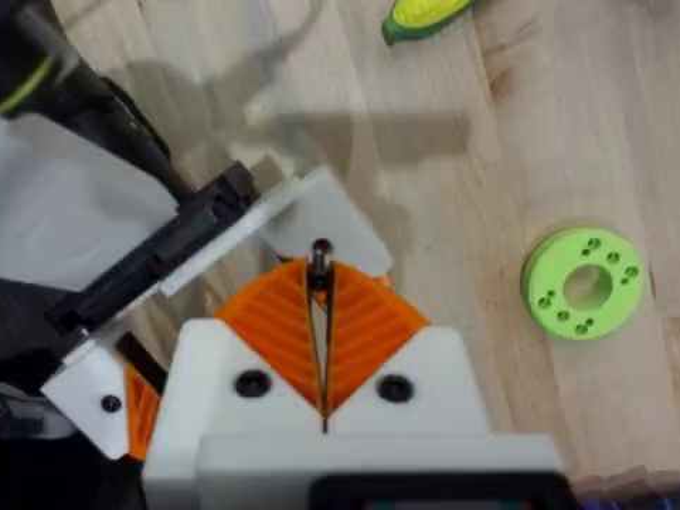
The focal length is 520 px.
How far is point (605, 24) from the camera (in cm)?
37.6
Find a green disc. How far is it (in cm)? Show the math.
Position in the image: (582, 274)
Edge pixels: (541, 324), (625, 239)
Apparent size = √((625 − 541)² + (324 − 239)²) = 120 px
Physical size ≈ 8.8 cm
Distance from the camera = focal length × physical size / apparent size = 520 × 8.8 / 120 = 38.1 cm
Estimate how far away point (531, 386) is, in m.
0.44
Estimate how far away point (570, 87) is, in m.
0.39
